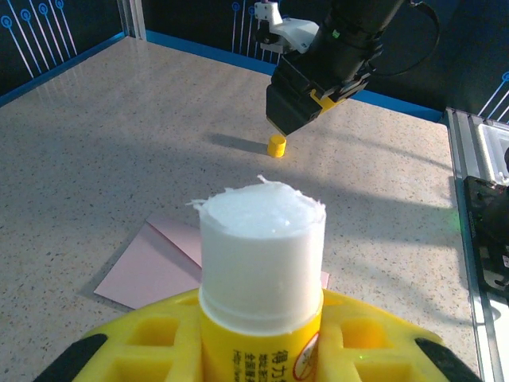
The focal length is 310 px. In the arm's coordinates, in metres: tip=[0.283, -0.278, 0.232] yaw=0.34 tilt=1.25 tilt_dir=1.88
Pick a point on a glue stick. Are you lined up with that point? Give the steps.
Glue stick: at (262, 239)
Where the gripper would land if lowered straight down: (258, 304)
Offset right in the image ≈ -0.005 m
Offset up in the image ≈ -0.010 m (measured parallel to the ground, though from here the point appears above the landing spot)
Image right, in the arm's axes = (cos(yaw), sin(yaw)) = (cos(0.34), sin(0.34)) = (0.943, 0.333)
Image up, in the arm's axes = (-sin(yaw), cos(yaw)) = (-0.333, 0.943)
Move = offset right × image right + offset up × image up = -0.005 × (0.943, 0.333) + (-0.010) × (-0.333, 0.943) = (-0.001, -0.011) m
Target = tip + move = (0.283, -0.278) + (-0.001, -0.011) = (0.282, -0.289) m
Distance to move = √((-0.001)² + (-0.011)²) = 0.011 m
Lined up (within 0.02 m)? 0.011 < 0.02, so yes
